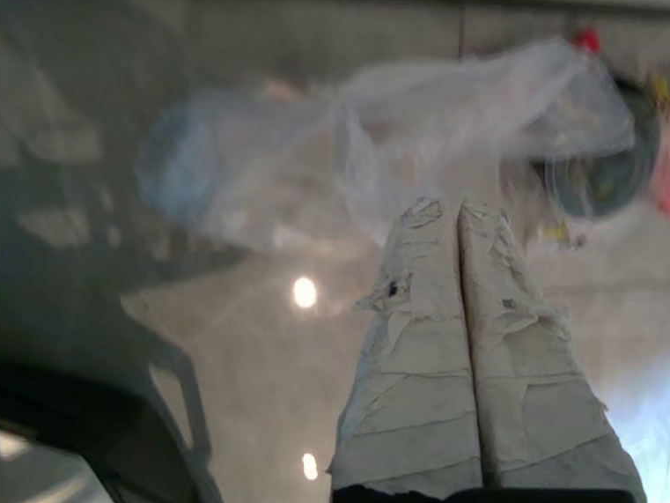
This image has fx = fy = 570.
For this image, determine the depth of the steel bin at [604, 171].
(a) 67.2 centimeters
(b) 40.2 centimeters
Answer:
(a)
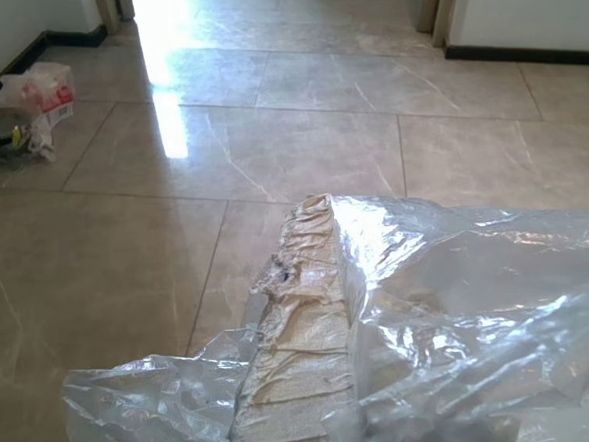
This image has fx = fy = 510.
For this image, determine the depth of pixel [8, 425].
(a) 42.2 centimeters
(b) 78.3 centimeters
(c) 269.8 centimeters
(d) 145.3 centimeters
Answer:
(b)
